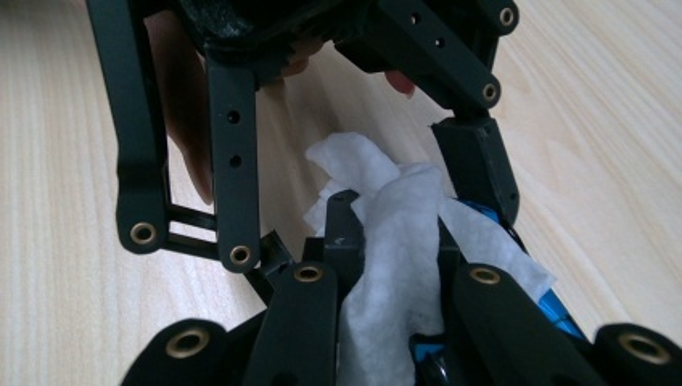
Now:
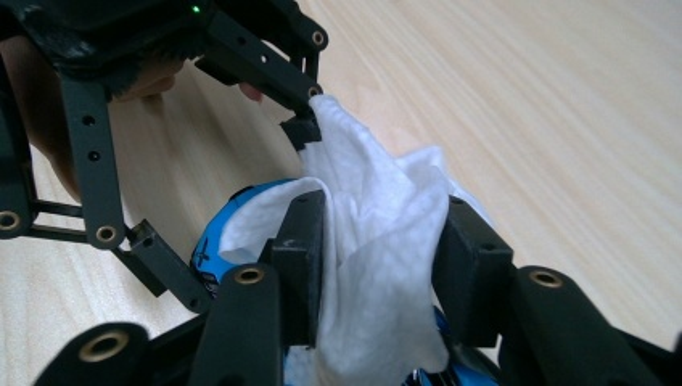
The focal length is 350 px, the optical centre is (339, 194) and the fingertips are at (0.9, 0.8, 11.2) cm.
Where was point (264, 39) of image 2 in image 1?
[438, 15]
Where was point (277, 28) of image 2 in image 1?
[454, 1]
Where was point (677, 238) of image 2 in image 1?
out of view
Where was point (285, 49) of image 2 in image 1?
[458, 30]
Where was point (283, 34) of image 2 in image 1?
[457, 9]
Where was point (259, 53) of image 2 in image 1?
[434, 35]
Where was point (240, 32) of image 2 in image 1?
[415, 6]
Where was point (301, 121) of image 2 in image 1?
[466, 126]
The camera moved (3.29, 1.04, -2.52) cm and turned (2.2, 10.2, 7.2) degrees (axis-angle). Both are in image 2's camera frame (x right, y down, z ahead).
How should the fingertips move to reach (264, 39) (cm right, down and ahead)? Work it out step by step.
In image 1: (438, 15)
Lens distortion: small
Corrected for the turn = (438, 15) rotated by (-2.2, -10.2, -7.2) degrees = (351, 30)
Parallax in x = 351 - 264 = 87 px
Pixels from centre = 351 - 339 = 12 px
Depth = (focal length * move right - pixels from centre * move ahead) / parallax = (350 * 3.29 - 12 * (-2.52)) / 87 = (1151.5 - (-30.24)) / 87 = 1181.74 / 87 = 13.6 cm
Right of the camera = (x - centre x) * depth / focal length = (264 - 339) * 13.6 / 350 = -2.9 cm
Down from the camera = (y - centre y) * depth / focal length = (39 - 194) * 13.6 / 350 = -6.0 cm
Offset = (right, down, depth) - fingertips = (-2.9, -6.0, 13.6) - (0.9, 0.8, 11.2) = (-3.8, -6.8, 2.4) cm
Would the fingertips close on that exact spot? no
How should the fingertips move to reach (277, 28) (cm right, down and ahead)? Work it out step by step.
In image 1: (454, 1)
Lens distortion: small
Corrected for the turn = (454, 1) rotated by (-2.2, -10.2, -7.2) degrees = (364, 16)
Parallax in x = 364 - 277 = 87 px
Pixels from centre = 364 - 339 = 25 px
Depth = (focal length * move right - pixels from centre * move ahead) / parallax = (350 * 3.29 - 25 * (-2.52)) / 87 = (1151.5 - (-63)) / 87 = 1214.5 / 87 = 14.0 cm
Right of the camera = (x - centre x) * depth / focal length = (277 - 339) * 14.0 / 350 = -2.5 cm
Down from the camera = (y - centre y) * depth / focal length = (28 - 194) * 14.0 / 350 = -6.6 cm
Offset = (right, down, depth) - fingertips = (-2.5, -6.6, 14.0) - (0.9, 0.8, 11.2) = (-3.4, -7.4, 2.8) cm
Would the fingertips close on that exact spot? no
